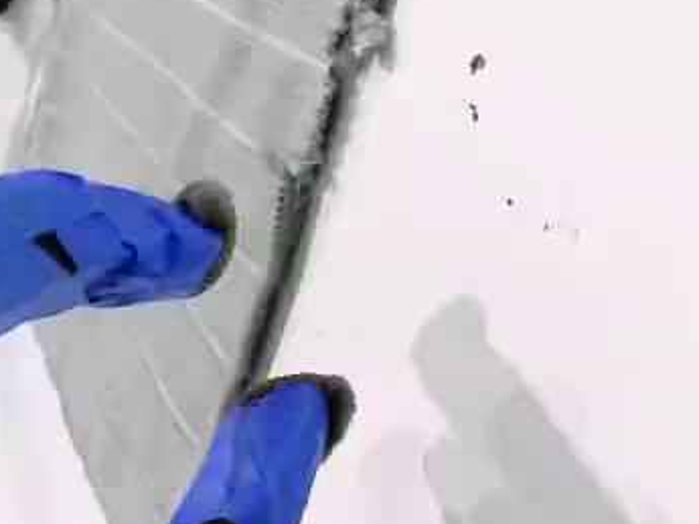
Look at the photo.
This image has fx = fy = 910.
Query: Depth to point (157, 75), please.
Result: 30.5 cm
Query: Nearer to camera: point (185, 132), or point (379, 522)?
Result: point (379, 522)
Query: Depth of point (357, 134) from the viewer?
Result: 18.6 cm
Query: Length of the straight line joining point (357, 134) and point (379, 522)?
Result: 7.7 cm
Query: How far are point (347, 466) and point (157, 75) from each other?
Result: 18.1 cm
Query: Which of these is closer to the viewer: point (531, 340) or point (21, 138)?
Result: point (531, 340)
